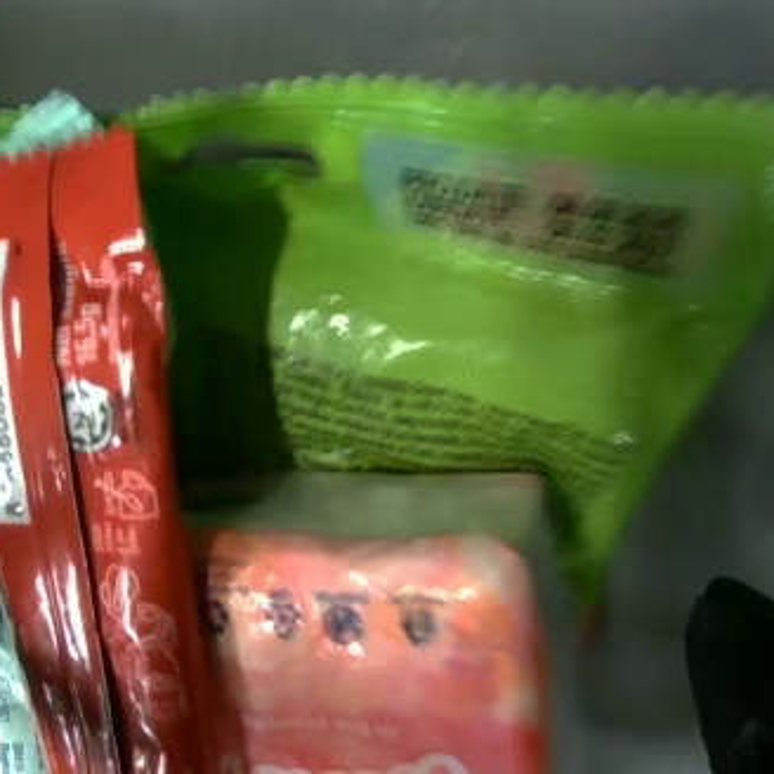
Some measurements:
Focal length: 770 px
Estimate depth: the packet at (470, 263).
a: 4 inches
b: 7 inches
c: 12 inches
a: 4 inches

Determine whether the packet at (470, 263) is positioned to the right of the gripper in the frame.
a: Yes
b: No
a: Yes

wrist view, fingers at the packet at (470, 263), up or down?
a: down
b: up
b: up

